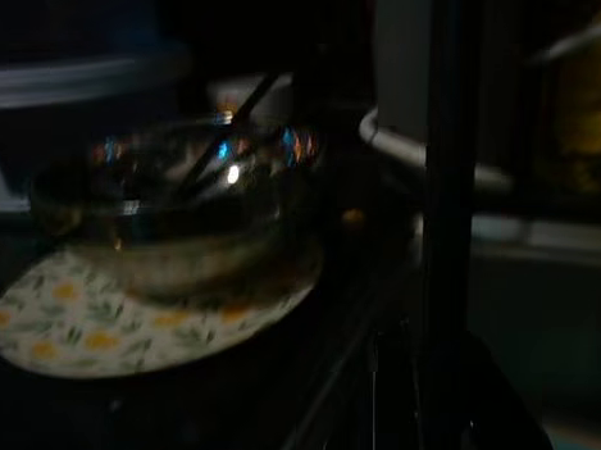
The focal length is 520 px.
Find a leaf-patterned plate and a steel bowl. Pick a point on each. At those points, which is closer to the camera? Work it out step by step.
Leaf-patterned plate: at (65, 323), depth: about 28.0 cm
Steel bowl: at (151, 237), depth: about 24.9 cm
Depths: 24.9 < 28.0
Answer: steel bowl
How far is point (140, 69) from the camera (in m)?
0.417
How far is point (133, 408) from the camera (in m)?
0.230
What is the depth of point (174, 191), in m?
0.320
